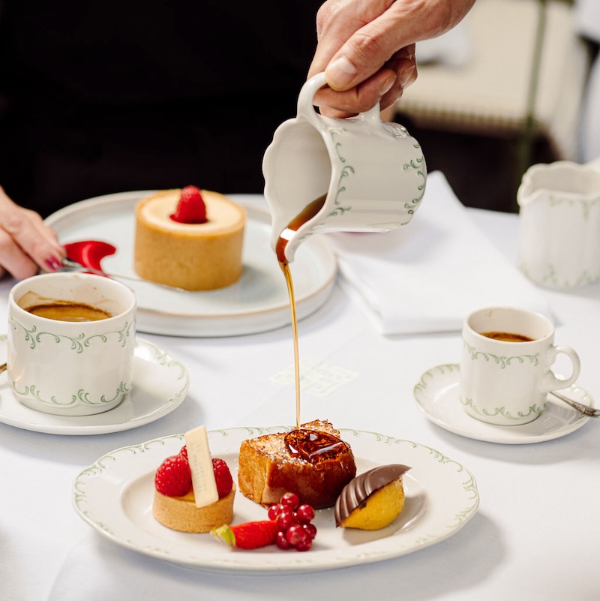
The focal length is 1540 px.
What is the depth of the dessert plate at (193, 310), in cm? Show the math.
Opposite edges: (47, 224), (336, 257)
Real span ≈ 24.9 cm
Apparent span = √((336 - 47)² + (257 - 224)²) = 291 px
Depth = focal length · real span / apparent span = 1540 · 24.9 / 291 = 131.8 cm
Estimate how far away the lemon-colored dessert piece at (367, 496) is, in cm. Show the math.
Opposite edges: (335, 502), (404, 502)
Real span ≈ 4.3 cm
Apparent span = 404 - 335 = 69 px
Depth = focal length · real span / apparent span = 1540 · 4.3 / 69 = 96.0 cm
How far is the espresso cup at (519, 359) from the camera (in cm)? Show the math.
Opposite edges: (460, 366), (580, 366)
Real span ≈ 8.4 cm
Apparent span = 580 - 460 = 120 px
Depth = focal length · real span / apparent span = 1540 · 8.4 / 120 = 107.8 cm
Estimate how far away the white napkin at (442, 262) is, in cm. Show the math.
Opposite edges: (436, 171), (530, 310)
Real span ≈ 14.2 cm
Apparent span = √((530 - 436)² + (310 - 171)²) = 168 px
Depth = focal length · real span / apparent span = 1540 · 14.2 / 168 = 130.2 cm
